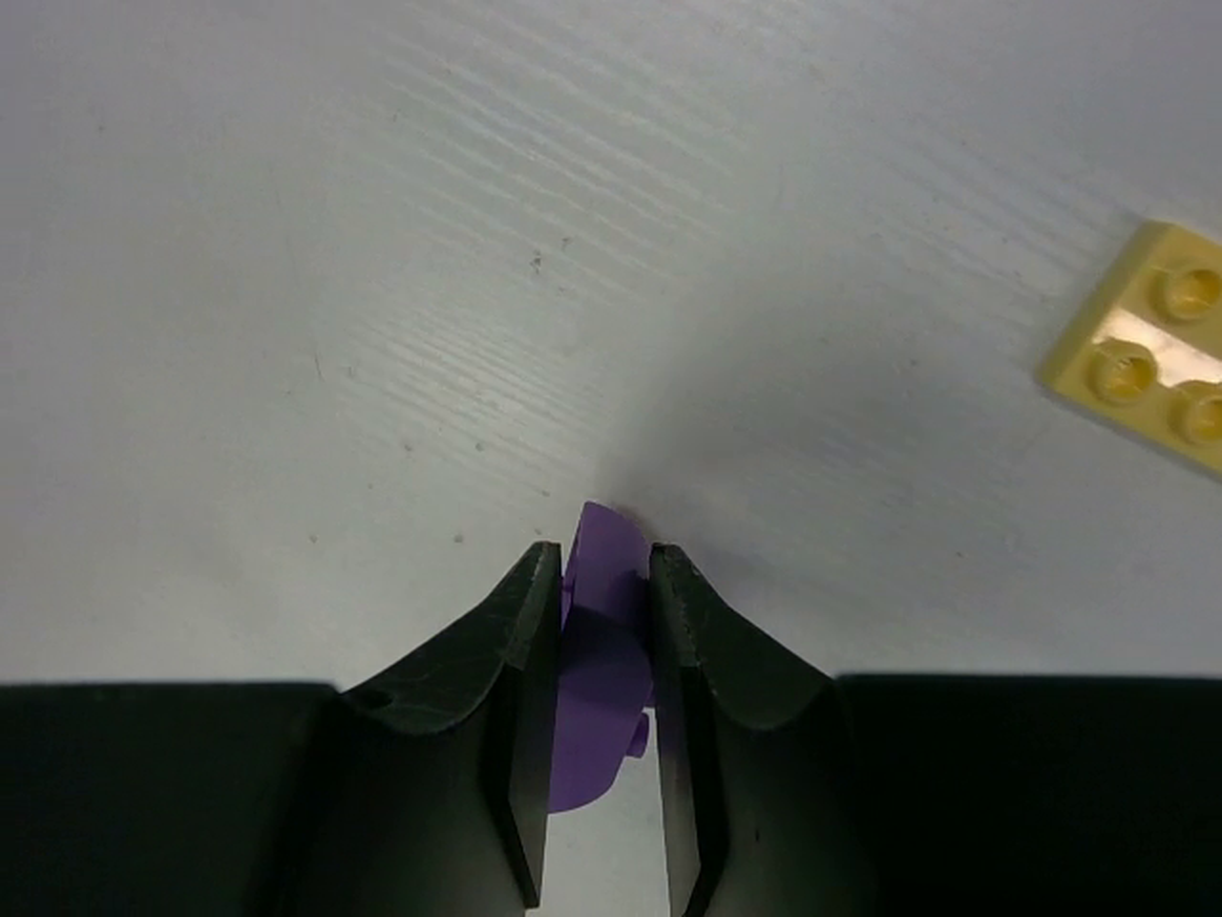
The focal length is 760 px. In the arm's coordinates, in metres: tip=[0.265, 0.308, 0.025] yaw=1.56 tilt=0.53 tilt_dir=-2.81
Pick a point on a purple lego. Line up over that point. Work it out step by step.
Purple lego: at (606, 660)
Where the gripper would land: (604, 560)
Gap right in the picture ~ 0.004 m
Gap up in the picture ~ -0.010 m
Picture right, in the arm's axes = (cos(yaw), sin(yaw)) = (cos(1.56), sin(1.56)) = (0.011, 1.000)
Picture up, in the arm's axes = (-sin(yaw), cos(yaw)) = (-1.000, 0.011)
Move = gap right * picture right + gap up * picture up = 0.004 * (0.011, 1.000) + (-0.010) * (-1.000, 0.011) = (0.010, 0.004) m
New position = tip + move = (0.265, 0.308) + (0.010, 0.004) = (0.275, 0.312) m
Distance to move = sqrt(0.010**2 + 0.004**2) = 0.011 m
Lined up before moving (within 0.02 m)? 0.011 < 0.02, so yes
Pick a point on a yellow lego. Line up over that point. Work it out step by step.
Yellow lego: at (1156, 344)
Where the gripper would land: (604, 560)
Gap right in the picture ~ 0.095 m
Gap up in the picture ~ 0.043 m
Picture right, in the arm's axes = (cos(yaw), sin(yaw)) = (cos(1.56), sin(1.56)) = (0.011, 1.000)
Picture up, in the arm's axes = (-sin(yaw), cos(yaw)) = (-1.000, 0.011)
Move = gap right * picture right + gap up * picture up = 0.095 * (0.011, 1.000) + 0.043 * (-1.000, 0.011) = (-0.042, 0.095) m
New position = tip + move = (0.265, 0.308) + (-0.042, 0.095) = (0.223, 0.403) m
Distance to move = sqrt((-0.042)**2 + 0.095**2) = 0.104 m
Lined up before moving (within 0.02 m)? 0.104 >= 0.02, so no
